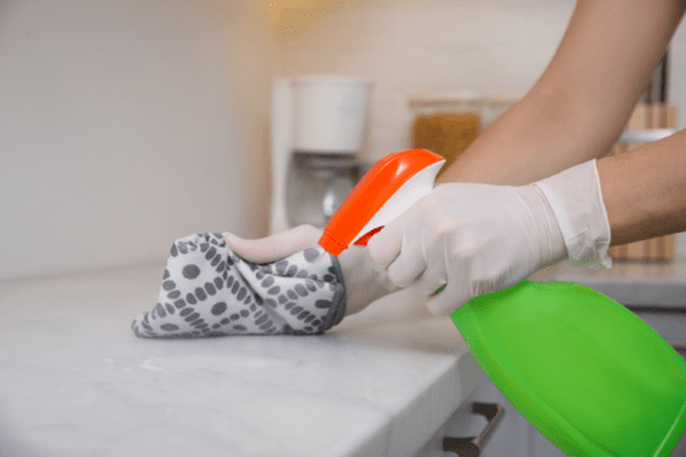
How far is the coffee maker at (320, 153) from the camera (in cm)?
130.3
